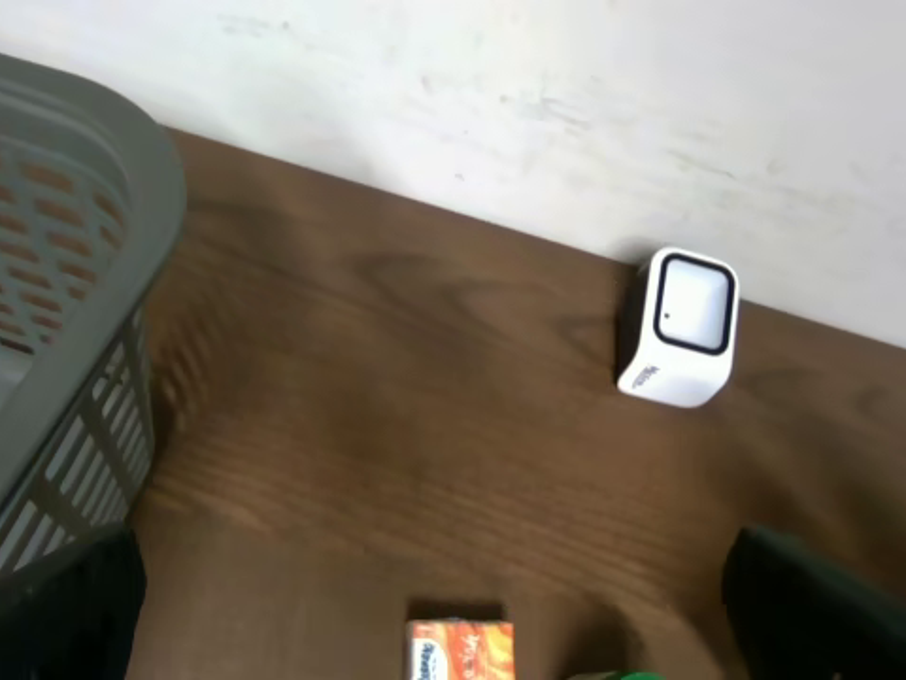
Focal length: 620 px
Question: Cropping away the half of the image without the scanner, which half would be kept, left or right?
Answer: right

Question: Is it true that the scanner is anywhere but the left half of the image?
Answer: yes

